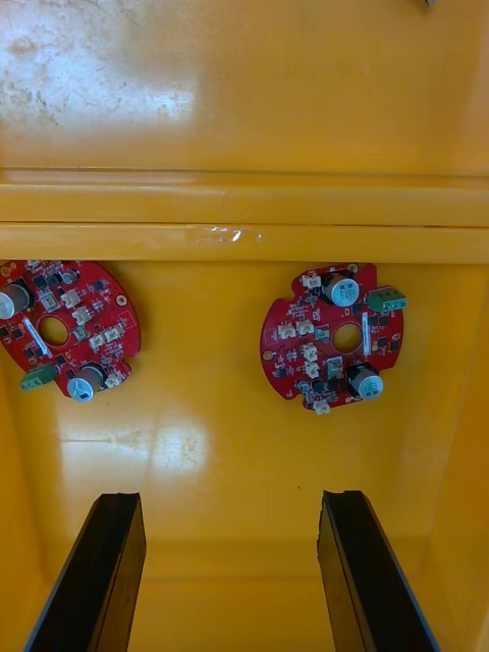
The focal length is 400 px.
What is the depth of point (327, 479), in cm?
28.7
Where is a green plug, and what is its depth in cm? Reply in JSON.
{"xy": [387, 300], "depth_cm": 22.4}
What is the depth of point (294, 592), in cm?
31.3
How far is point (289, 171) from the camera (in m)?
0.216
